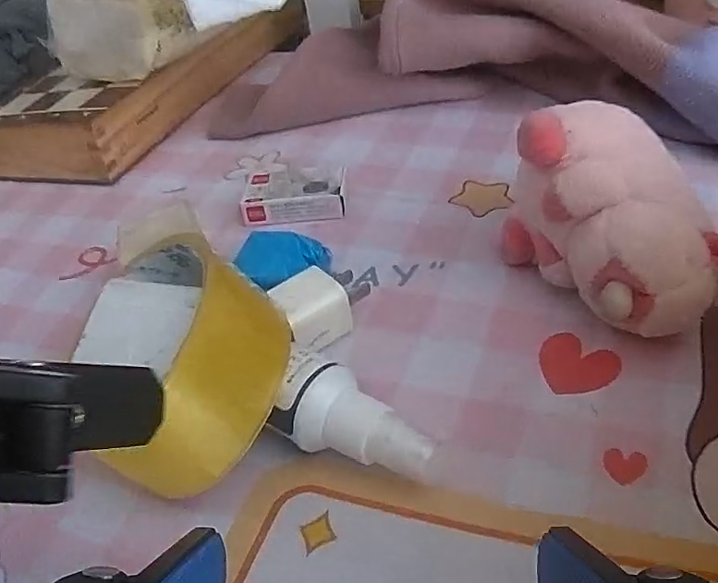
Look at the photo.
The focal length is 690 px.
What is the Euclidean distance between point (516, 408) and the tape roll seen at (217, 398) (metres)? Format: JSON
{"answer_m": 0.112}
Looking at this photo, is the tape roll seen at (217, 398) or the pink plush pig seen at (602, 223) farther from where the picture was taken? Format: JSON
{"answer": "pink plush pig"}
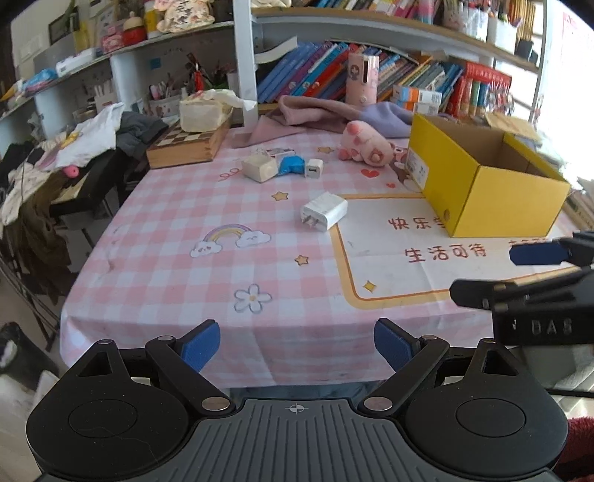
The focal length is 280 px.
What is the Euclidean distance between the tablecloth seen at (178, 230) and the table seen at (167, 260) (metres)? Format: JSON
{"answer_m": 0.059}
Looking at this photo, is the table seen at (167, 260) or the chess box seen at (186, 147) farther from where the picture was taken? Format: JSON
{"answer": "chess box"}
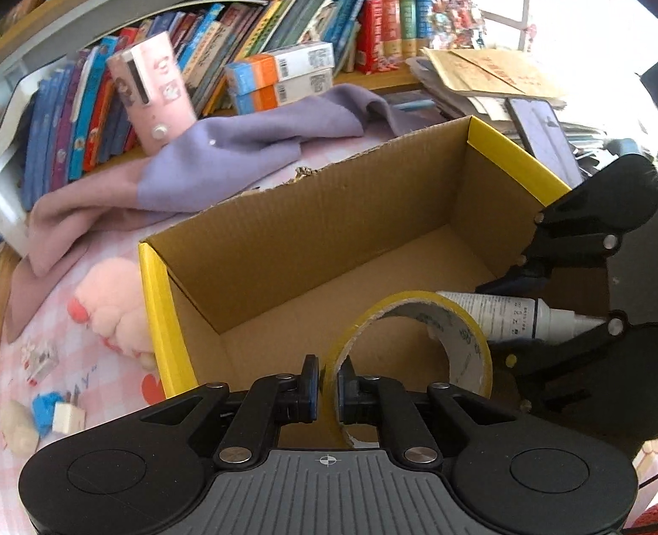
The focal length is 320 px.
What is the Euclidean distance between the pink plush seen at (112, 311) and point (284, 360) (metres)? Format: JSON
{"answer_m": 0.137}
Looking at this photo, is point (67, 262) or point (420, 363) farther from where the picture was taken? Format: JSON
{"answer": "point (67, 262)"}
